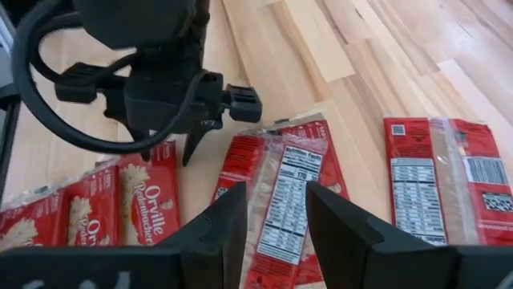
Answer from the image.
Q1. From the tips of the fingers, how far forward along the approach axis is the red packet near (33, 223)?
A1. 13.6 cm

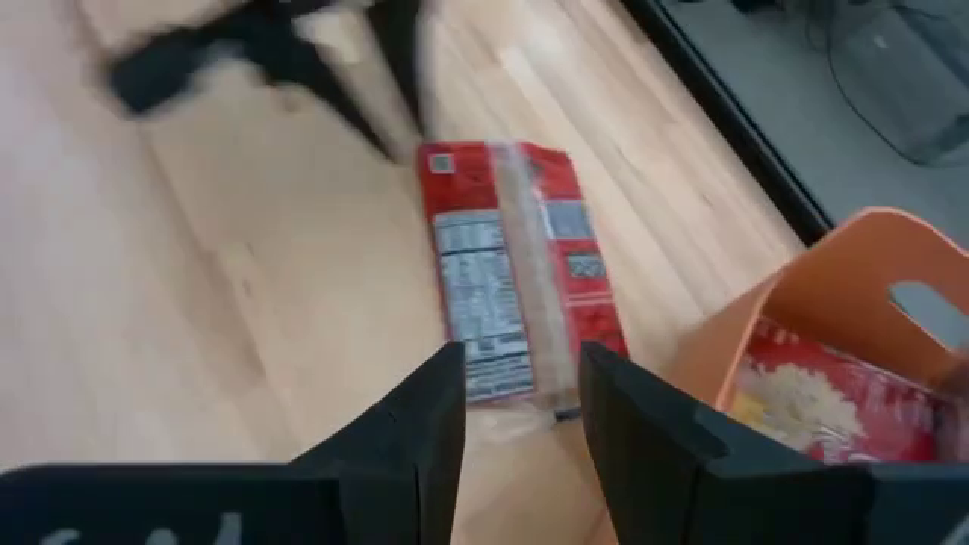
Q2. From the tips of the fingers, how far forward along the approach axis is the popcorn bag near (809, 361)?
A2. 13.0 cm

